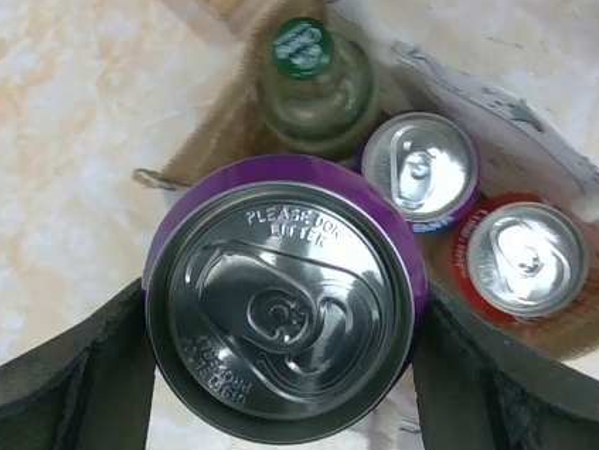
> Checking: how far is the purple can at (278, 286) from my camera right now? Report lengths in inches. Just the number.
4.4
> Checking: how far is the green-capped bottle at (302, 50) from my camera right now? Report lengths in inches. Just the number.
9.0
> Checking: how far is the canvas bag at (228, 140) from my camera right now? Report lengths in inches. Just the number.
11.2
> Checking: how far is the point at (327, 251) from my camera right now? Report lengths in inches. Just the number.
4.5
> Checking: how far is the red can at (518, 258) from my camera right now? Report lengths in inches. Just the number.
10.3
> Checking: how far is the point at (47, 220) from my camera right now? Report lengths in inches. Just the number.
16.6
